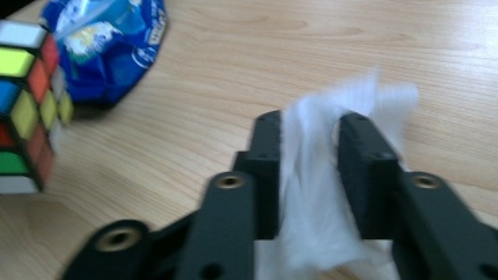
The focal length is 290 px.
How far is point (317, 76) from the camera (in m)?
0.217
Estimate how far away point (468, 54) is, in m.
0.203
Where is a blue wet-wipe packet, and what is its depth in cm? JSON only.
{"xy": [104, 18], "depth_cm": 26.8}
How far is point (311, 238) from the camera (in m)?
0.121
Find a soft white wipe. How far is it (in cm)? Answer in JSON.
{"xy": [317, 245], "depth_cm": 11.7}
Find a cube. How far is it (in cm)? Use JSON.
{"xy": [37, 107], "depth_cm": 12.7}
